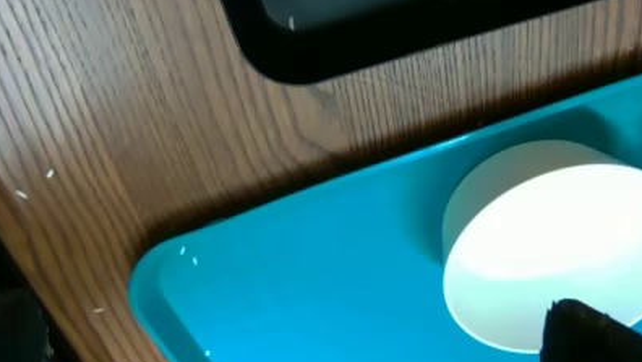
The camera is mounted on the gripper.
(1) Along the approach axis only, how far from the fingertips to the teal tray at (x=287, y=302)? Give it in inches. No need to be exact.
Solution: Around 7 in to go.
